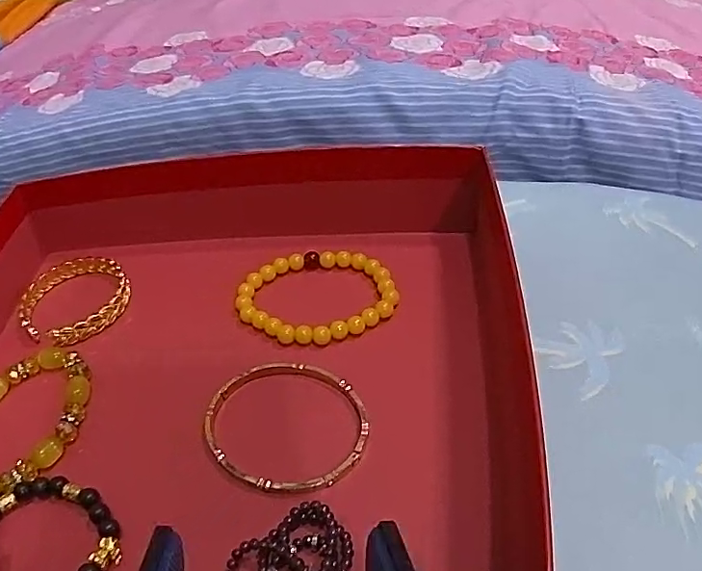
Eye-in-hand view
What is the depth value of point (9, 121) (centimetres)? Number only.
38.9
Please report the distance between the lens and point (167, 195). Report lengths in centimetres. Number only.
28.8
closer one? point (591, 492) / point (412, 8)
point (591, 492)
